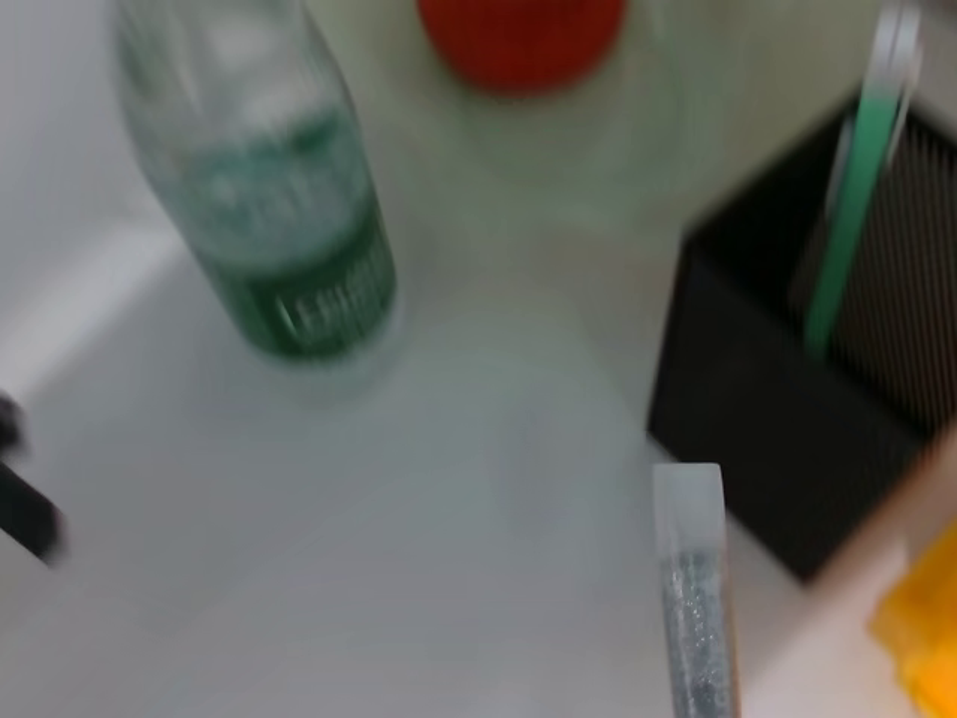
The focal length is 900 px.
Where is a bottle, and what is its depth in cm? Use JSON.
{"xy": [234, 96], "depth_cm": 21.9}
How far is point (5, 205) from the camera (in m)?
0.378
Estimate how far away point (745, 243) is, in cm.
24.8
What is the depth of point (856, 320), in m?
0.288
